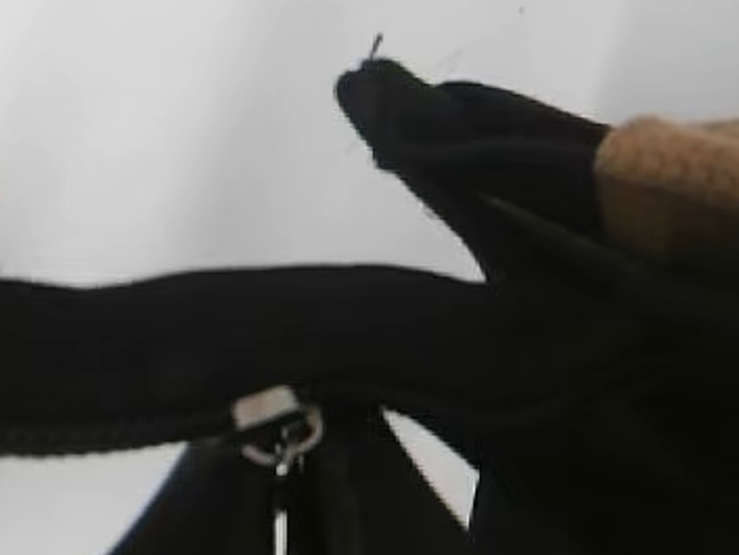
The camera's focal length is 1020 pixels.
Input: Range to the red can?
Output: I don't see the red can anywhere in the frame.
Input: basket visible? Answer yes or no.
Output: No
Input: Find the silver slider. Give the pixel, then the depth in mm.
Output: (275, 419), 100 millimetres
